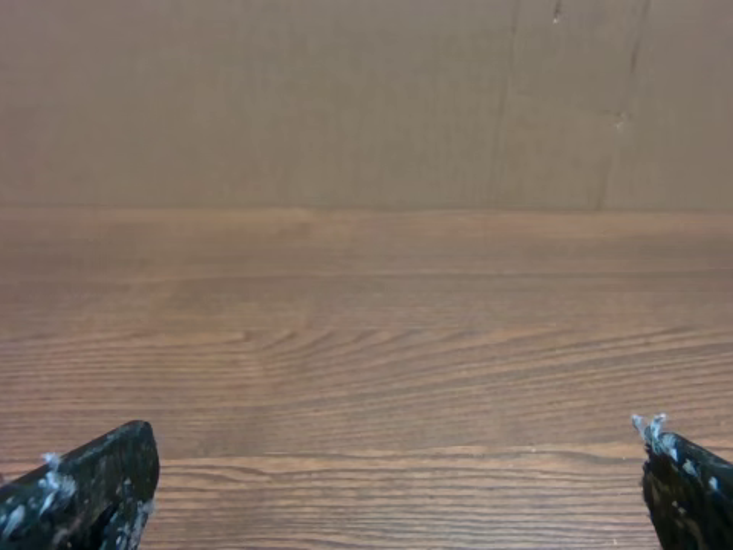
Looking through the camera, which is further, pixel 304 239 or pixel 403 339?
pixel 304 239

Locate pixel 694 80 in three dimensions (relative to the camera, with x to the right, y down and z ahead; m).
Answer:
(0.381, -0.227, 0.542)

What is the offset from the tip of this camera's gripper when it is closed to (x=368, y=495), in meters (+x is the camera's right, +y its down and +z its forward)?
(-0.006, 0.088, 0.179)

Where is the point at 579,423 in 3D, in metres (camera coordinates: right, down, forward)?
(0.140, 0.098, 0.313)

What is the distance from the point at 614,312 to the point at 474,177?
0.828 ft

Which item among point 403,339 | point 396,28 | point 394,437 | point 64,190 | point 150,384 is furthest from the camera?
point 64,190

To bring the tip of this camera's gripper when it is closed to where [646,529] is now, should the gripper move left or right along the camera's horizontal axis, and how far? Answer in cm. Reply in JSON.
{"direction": "right", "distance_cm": 14.1}

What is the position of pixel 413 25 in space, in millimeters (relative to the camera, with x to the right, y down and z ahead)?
(50, -265, 524)

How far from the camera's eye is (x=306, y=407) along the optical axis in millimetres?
332

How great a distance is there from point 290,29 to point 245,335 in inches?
13.06

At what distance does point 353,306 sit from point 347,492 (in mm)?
183

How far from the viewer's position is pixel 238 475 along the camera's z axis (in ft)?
0.95

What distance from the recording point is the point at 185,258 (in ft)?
1.67

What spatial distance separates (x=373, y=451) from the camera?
30.0 cm

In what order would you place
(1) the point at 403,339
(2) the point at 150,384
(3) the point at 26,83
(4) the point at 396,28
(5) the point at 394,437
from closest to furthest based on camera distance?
(5) the point at 394,437 < (2) the point at 150,384 < (1) the point at 403,339 < (4) the point at 396,28 < (3) the point at 26,83

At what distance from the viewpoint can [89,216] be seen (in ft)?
1.97

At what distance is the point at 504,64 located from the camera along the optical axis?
540 mm

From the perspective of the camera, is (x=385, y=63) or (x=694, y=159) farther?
(x=694, y=159)

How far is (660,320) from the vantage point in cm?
40.8

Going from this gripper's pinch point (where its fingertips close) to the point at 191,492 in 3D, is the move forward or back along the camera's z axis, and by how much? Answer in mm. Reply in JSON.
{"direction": "forward", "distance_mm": 185}

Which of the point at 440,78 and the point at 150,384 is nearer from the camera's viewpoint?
the point at 150,384

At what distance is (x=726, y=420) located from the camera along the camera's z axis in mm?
310

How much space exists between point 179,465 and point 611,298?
0.37 metres

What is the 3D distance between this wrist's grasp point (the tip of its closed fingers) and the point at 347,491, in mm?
203

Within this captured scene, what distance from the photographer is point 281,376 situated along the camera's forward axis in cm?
36.0

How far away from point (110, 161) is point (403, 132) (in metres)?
0.34

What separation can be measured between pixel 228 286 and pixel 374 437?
224 mm
